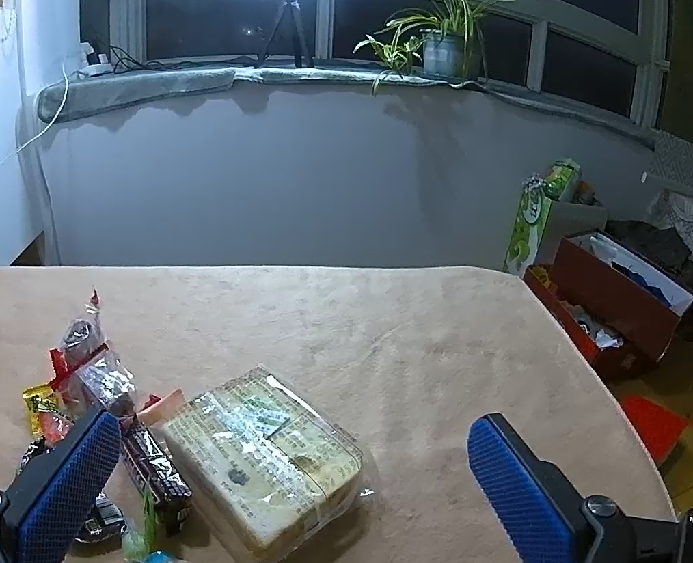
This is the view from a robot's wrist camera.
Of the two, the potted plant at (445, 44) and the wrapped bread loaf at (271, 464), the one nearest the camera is the wrapped bread loaf.
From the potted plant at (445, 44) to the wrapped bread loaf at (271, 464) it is 0.806 m.
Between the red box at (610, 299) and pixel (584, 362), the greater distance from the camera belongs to the red box at (610, 299).
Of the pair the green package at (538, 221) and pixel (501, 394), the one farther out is the green package at (538, 221).
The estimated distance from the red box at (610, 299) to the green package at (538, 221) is 0.249 m.
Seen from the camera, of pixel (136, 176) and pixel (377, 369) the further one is pixel (136, 176).
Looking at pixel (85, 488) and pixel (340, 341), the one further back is pixel (340, 341).
